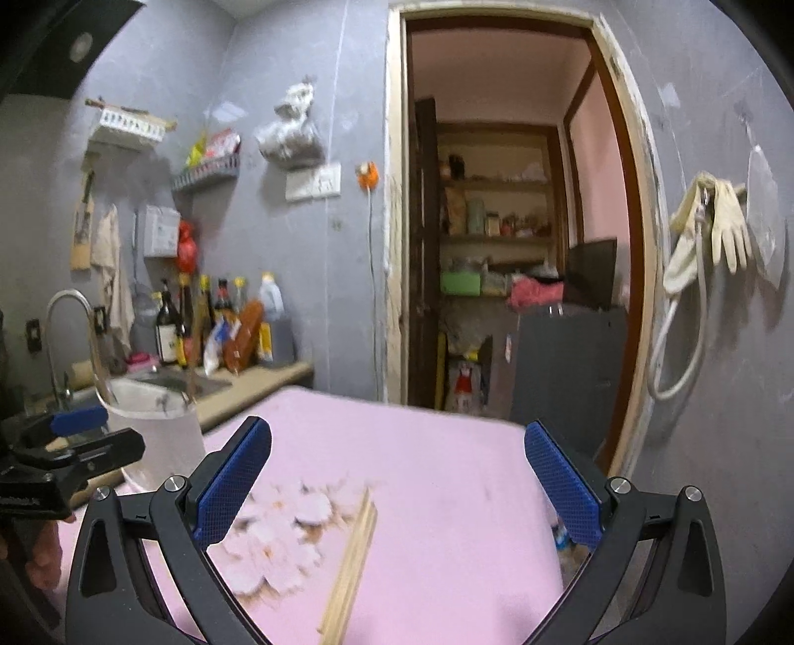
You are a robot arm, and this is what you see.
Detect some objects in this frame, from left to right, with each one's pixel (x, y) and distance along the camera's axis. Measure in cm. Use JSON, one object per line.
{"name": "dark glass bottle", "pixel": [167, 319], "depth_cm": 72.4}
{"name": "dark glass bottle", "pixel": [184, 330], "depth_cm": 69.8}
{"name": "dark glass bottle", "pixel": [223, 306], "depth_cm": 82.9}
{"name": "brown plastic bag", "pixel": [238, 351], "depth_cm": 71.6}
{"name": "white plastic jug", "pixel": [270, 295], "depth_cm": 75.6}
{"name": "green box", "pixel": [461, 283], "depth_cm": 181.7}

